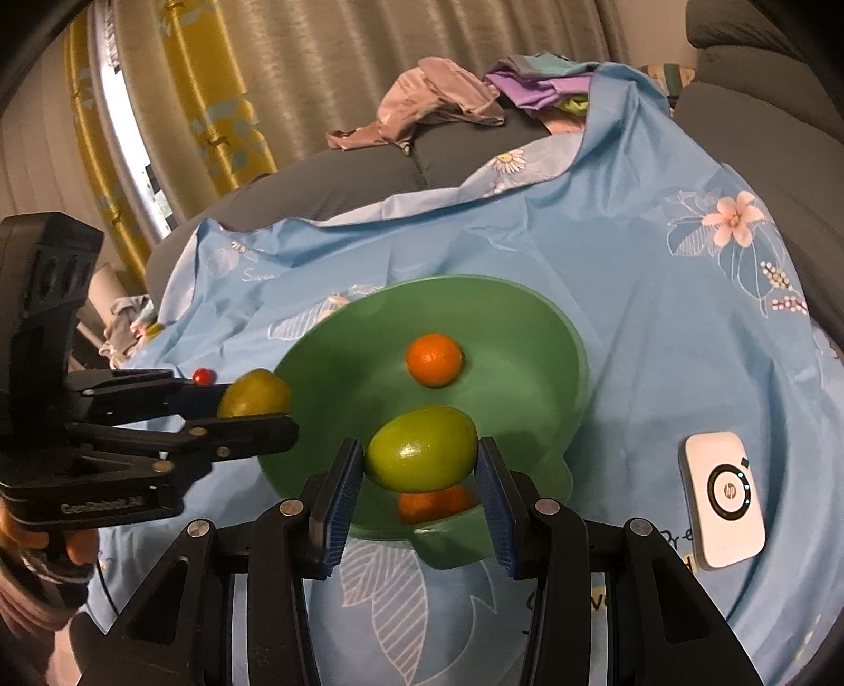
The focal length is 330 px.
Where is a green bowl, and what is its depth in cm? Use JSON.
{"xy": [520, 387], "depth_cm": 23.9}
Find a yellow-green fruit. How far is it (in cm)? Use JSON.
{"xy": [259, 391], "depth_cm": 13.9}
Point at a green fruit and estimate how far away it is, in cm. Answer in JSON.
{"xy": [426, 451], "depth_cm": 10.6}
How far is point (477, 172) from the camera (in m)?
0.490
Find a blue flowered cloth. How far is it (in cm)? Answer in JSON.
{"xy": [669, 267], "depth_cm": 31.8}
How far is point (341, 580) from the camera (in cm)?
16.9
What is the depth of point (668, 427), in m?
0.187
